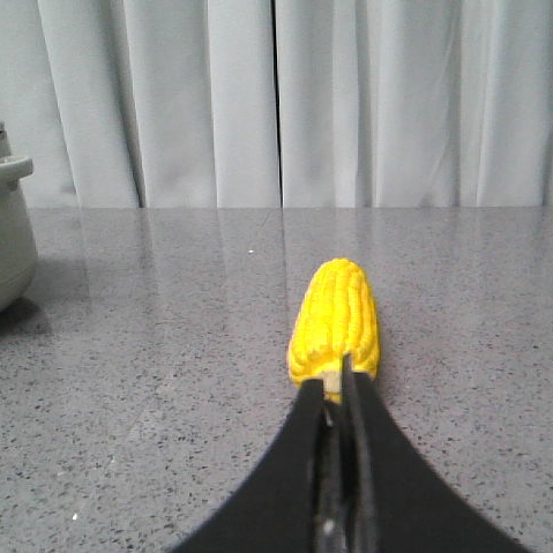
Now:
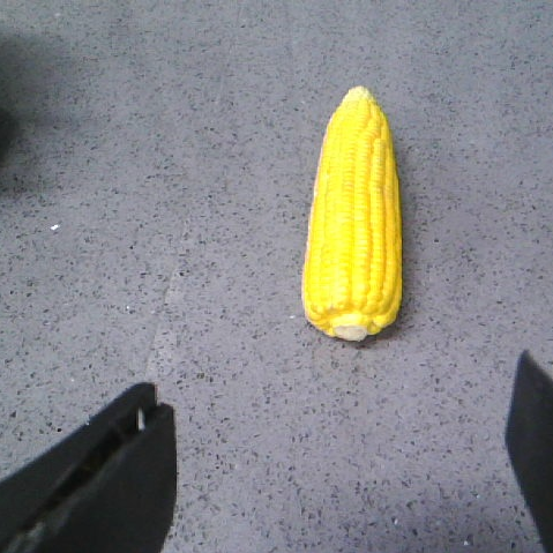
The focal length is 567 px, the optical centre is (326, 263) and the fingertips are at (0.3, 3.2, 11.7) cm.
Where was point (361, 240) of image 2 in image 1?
[341, 311]
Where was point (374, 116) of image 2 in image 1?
[352, 265]
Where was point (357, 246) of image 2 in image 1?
[337, 314]
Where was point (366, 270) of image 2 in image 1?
[345, 326]
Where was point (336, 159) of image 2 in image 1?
[320, 280]
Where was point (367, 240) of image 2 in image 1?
[346, 311]
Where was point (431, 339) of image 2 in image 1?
[411, 411]
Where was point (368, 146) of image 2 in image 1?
[347, 273]
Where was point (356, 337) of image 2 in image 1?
[336, 388]
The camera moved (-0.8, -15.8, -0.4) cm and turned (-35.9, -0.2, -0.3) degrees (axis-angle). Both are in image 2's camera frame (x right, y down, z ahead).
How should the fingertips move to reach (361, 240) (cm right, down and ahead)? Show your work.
Same point in image 1: (341, 311)
Lens distortion: small
With the camera's turn undone = (341, 311) rotated by (35.9, 0.2, 0.3) degrees = (346, -78)
Parallax in y = -78 − 240 = -318 px
Pixels from centre = -78 − 263 = -341 px
Depth = (focal length × move down − pixels from centre × move ahead) ÷ parallax = (567 × (-15.8) − (-341) × (-0.4)) ÷ (-318) = (-8958.6 − 136.4) ÷ (-318) = -9095 ÷ (-318) = 28.6 cm
Right of the camera = (x − centre x) × depth ÷ focal length = (361 − 326) × 28.6 ÷ 567 = 1.8 cm
Down from the camera = (y − centre y) × depth ÷ focal length = (240 − 263) × 28.6 ÷ 567 = -1.2 cm
From the fingertips = (right, down, depth) − fingertips = (1.8, -1.2, 28.6) − (0.3, 3.2, 11.7) = (1.5, -4.4, 16.9) cm
Between the fingers? no
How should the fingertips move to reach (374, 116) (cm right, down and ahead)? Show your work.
Same point in image 1: (352, 265)
Lens distortion: small
With the camera's turn undone = (352, 265) rotated by (35.9, 0.2, 0.3) degrees = (361, -144)
Parallax in y = -144 − 116 = -260 px
Pixels from centre = -144 − 263 = -407 px
Depth = (focal length × move down − pixels from centre × move ahead) ÷ parallax = (567 × (-15.8) − (-407) × (-0.4)) ÷ (-260) = (-8958.6 − 162.8) ÷ (-260) = -9121.4 ÷ (-260) = 35.1 cm
Right of the camera = (x − centre x) × depth ÷ focal length = (374 − 326) × 35.1 ÷ 567 = 3.0 cm
Down from the camera = (y − centre y) × depth ÷ focal length = (116 − 263) × 35.1 ÷ 567 = -9.1 cm
From the fingertips = (right, down, depth) − fingertips = (3.0, -9.1, 35.1) − (0.3, 3.2, 11.7) = (2.7, -12.3, 23.4) cm
Between the fingers? no
